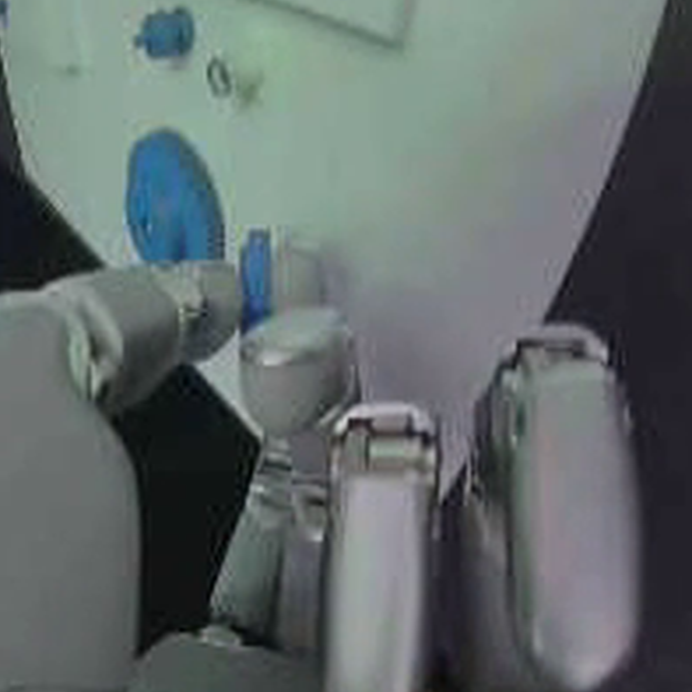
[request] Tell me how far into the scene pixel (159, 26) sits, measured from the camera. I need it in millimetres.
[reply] I'd estimate 143 millimetres.
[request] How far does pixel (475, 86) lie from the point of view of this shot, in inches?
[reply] It's 4.2 inches away.
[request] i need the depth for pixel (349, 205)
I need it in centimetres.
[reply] About 14.5 centimetres from the camera.
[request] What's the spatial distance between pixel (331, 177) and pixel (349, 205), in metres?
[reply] Best guess: 0.009 metres.
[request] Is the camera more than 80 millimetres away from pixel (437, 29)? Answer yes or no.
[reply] Yes
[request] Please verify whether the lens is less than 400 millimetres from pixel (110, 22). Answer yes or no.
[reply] Yes
